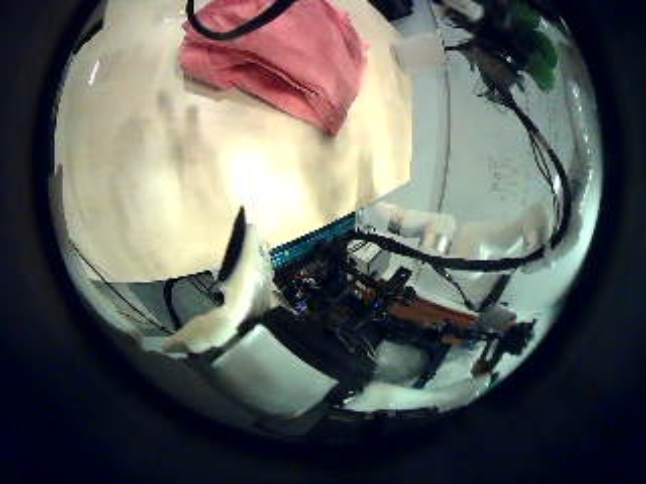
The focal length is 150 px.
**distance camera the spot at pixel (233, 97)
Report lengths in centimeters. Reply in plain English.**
The spot at pixel (233, 97) sits 19.8 cm from the camera.

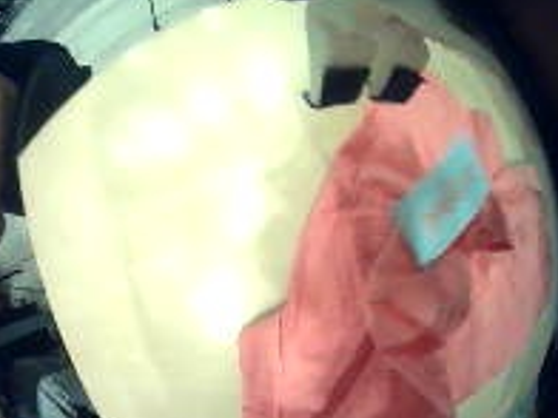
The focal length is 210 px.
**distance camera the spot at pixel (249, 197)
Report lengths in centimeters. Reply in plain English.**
The spot at pixel (249, 197) sits 17.5 cm from the camera.

